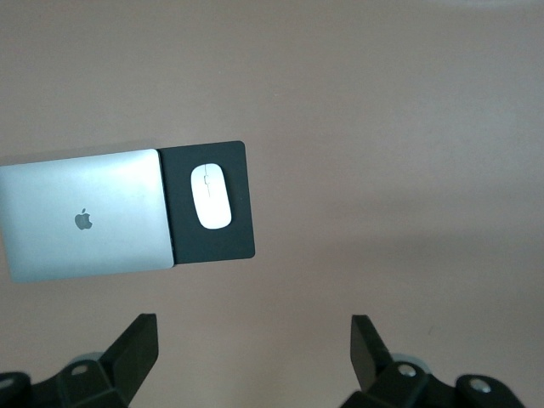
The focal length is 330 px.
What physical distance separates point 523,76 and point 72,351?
944 millimetres

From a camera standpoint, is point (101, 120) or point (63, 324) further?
point (63, 324)

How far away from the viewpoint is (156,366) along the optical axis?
0.618 m

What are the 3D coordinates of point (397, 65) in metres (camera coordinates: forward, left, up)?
(0.554, -0.208, 0.242)

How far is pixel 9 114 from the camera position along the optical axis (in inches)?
22.59

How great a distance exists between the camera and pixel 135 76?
0.563 metres

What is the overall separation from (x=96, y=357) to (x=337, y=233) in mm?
500

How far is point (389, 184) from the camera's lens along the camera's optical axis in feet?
1.886

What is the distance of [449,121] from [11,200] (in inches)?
30.64

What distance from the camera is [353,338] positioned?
0.155 metres

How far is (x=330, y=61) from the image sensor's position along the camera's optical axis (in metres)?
0.556

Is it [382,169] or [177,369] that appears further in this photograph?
[177,369]

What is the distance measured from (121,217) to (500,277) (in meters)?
0.685

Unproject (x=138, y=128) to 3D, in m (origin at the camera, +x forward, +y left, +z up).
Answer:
(0.573, 0.238, 0.138)

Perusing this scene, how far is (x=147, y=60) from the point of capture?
560mm

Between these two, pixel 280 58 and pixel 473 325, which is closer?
pixel 280 58

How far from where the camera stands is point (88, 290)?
1.982ft

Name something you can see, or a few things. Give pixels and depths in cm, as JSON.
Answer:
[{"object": "closed silver laptop", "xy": [85, 218], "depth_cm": 57.9}, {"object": "white mouse", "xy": [209, 196], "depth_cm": 56.8}]
